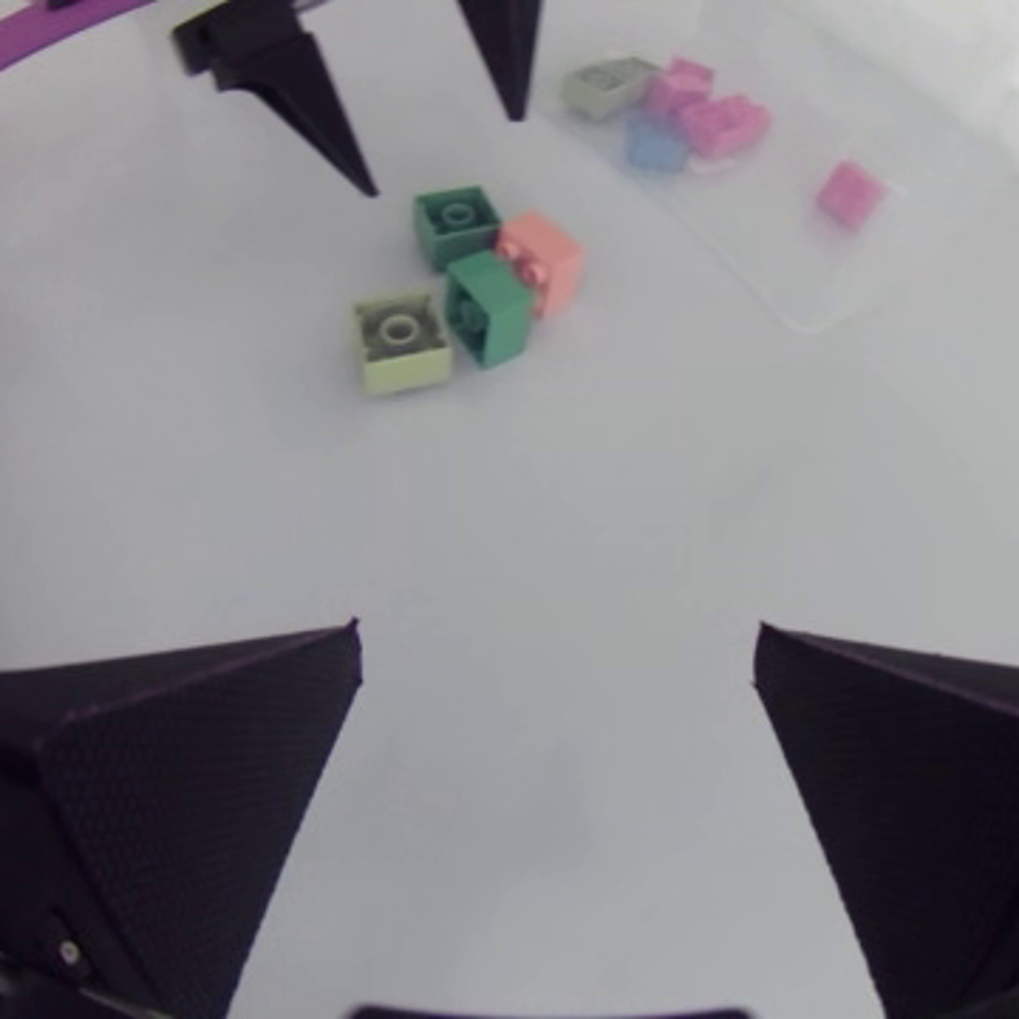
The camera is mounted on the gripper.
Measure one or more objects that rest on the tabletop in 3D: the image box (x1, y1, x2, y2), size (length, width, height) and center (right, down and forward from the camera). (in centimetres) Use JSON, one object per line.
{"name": "green toy brick", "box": [354, 292, 453, 396], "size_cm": [3.6, 3.2, 2.2], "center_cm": [-4.2, -6.0, 23.4]}

